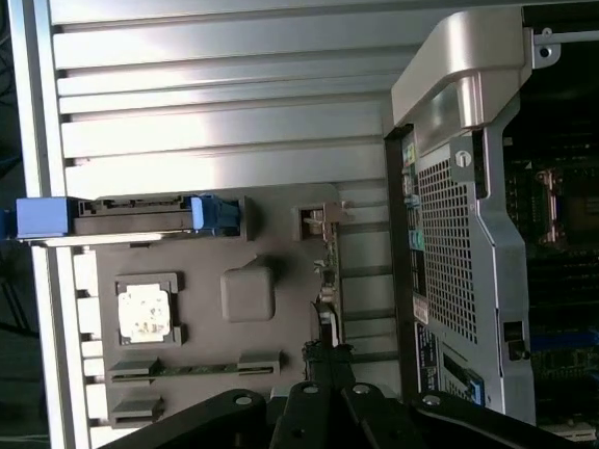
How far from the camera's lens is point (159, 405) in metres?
0.359

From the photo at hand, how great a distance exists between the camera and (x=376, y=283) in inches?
14.59

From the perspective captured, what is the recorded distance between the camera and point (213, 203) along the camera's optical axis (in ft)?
0.716

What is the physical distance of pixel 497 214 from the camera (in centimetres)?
21.7

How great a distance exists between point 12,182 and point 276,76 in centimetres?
114.2

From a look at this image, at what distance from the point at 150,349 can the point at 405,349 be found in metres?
0.226

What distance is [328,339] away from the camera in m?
0.287

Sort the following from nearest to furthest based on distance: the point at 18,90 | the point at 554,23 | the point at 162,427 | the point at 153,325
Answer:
the point at 162,427 < the point at 554,23 < the point at 153,325 < the point at 18,90

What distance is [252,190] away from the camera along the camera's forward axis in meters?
0.368

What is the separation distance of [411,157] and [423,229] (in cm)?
6.1

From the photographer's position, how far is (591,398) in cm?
35.2

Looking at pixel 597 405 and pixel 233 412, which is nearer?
pixel 233 412

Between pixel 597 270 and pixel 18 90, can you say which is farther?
pixel 18 90

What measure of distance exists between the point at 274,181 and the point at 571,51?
234mm

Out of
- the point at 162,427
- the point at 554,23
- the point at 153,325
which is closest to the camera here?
the point at 162,427

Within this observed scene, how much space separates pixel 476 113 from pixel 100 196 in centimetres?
31.9

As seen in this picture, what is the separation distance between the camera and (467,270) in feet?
0.773

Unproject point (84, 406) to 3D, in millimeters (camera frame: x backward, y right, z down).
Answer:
(-371, -198, 168)

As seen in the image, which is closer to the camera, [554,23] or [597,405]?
[554,23]

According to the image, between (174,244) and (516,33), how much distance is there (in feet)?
0.961

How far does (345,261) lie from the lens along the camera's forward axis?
37.1cm

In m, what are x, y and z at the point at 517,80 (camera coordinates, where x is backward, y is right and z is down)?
(-0.205, 0.110, -0.073)

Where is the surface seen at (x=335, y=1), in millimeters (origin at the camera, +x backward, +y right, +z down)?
(-370, 32, -199)
